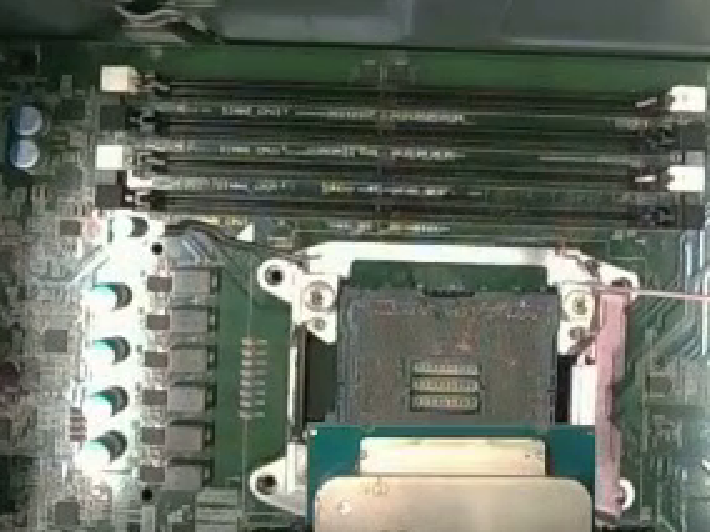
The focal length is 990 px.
The distance between the lens and the bare socket near (438, 370) is 26.9 centimeters.
The estimated depth of point (431, 355) from the camera is 26.8 centimeters.
The camera is separated from point (203, 146) by 27.0 centimeters.
